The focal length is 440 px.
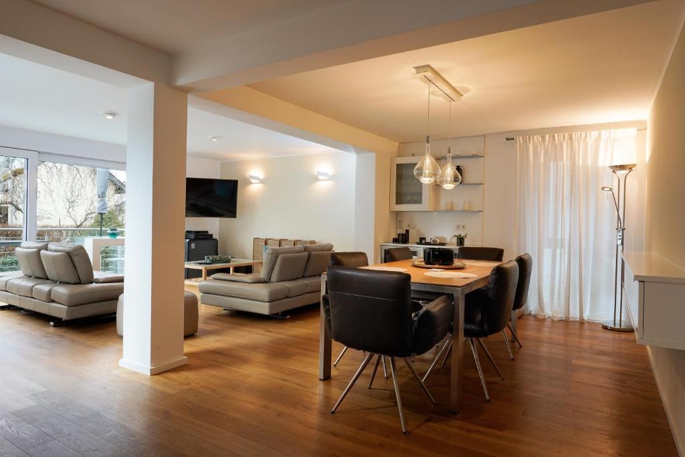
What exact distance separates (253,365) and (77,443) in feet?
4.74

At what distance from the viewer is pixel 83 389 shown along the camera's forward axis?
9.92 feet

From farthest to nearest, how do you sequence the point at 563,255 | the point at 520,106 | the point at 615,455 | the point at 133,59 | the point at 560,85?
the point at 563,255 > the point at 520,106 > the point at 560,85 > the point at 133,59 > the point at 615,455

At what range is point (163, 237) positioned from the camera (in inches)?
133

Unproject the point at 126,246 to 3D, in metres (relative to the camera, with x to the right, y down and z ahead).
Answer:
(-1.69, 0.14, 3.46)

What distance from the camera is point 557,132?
5703 mm

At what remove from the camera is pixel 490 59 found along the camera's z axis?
3381 millimetres

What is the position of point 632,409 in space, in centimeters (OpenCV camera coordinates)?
(187, 116, 285)

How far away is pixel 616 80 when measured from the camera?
383cm

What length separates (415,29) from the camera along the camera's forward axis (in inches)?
92.0

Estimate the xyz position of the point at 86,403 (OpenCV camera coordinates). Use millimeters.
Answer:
(-1618, 1108, 2793)

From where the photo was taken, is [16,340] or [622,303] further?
[622,303]

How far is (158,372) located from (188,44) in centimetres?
246

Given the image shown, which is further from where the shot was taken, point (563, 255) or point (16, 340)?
point (563, 255)

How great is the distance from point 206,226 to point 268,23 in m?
7.24

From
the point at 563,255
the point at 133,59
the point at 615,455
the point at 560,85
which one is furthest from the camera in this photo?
the point at 563,255

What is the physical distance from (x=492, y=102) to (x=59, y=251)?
4.98 meters

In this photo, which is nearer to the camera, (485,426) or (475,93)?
(485,426)

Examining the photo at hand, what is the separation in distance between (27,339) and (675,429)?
5162 mm

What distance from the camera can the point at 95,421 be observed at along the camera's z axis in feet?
8.35

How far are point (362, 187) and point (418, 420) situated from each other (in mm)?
4254

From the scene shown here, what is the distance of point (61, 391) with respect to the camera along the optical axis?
2.99m

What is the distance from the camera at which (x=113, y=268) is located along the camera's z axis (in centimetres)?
802
